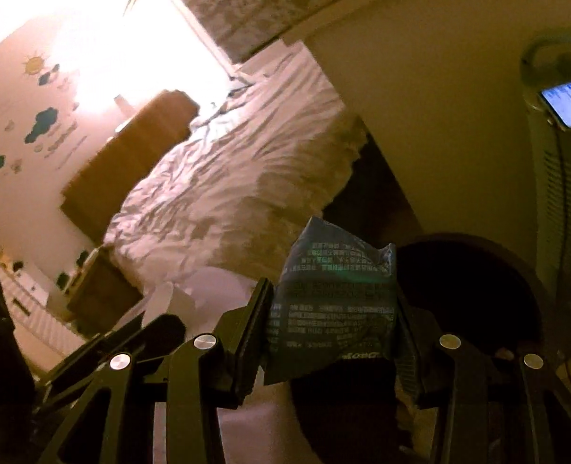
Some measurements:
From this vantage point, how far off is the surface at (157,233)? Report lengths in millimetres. 1365 millimetres.
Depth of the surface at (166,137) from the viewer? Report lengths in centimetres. 249.8 centimetres.
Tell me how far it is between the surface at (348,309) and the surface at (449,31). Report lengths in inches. 16.2 inches.
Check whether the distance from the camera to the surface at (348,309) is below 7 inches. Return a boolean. True
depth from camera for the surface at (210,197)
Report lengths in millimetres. 871 millimetres.
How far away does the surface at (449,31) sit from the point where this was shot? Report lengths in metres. 0.286 metres.
